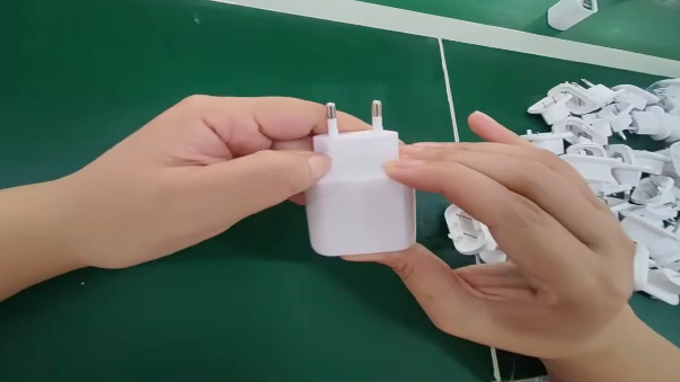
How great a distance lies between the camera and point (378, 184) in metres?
0.15

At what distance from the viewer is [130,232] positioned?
128 mm

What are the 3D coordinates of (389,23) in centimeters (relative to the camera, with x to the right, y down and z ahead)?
(4.7, -20.9, 30.1)

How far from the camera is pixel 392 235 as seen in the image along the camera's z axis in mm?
162

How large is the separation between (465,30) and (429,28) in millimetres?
46

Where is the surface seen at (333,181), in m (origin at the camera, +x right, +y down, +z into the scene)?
(-0.002, -0.006, 0.148)

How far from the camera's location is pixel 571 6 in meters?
0.36

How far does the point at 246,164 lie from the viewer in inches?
4.61

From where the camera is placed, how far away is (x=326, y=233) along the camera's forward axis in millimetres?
162

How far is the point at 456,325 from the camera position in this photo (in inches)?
6.79

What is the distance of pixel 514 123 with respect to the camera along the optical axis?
32.2 cm

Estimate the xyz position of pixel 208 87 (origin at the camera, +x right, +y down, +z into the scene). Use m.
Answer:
(-0.097, -0.099, 0.250)

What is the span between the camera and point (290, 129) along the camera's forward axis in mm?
142
